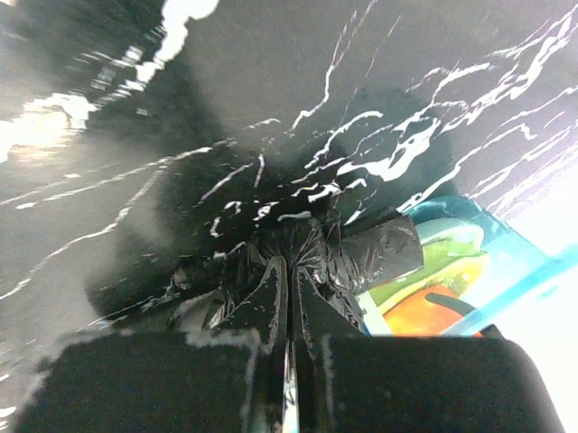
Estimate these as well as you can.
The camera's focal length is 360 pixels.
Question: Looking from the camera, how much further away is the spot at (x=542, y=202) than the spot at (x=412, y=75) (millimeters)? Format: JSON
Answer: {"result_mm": 234}

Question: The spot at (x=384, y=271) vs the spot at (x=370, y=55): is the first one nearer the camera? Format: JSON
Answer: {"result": false}

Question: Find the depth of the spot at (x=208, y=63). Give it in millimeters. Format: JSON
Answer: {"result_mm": 104}

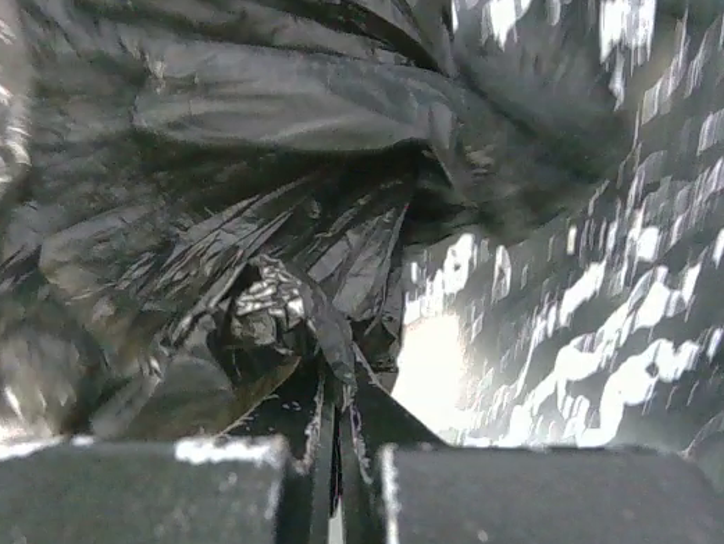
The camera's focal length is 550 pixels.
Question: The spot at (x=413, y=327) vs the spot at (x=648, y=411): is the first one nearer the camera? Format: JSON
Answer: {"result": false}

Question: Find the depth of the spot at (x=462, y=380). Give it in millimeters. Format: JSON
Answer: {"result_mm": 467}

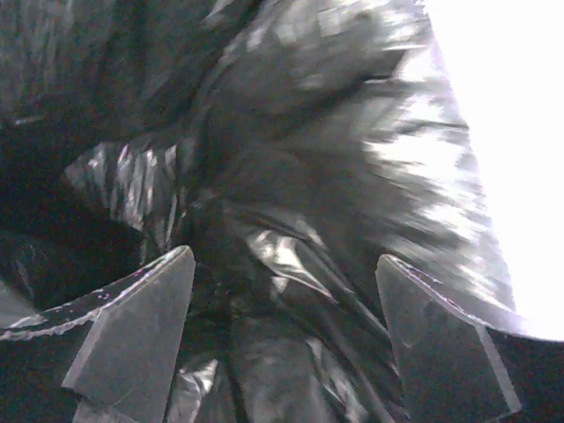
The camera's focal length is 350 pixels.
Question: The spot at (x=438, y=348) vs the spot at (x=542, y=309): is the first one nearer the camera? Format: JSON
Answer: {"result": true}

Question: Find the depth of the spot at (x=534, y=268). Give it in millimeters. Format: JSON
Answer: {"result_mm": 535}

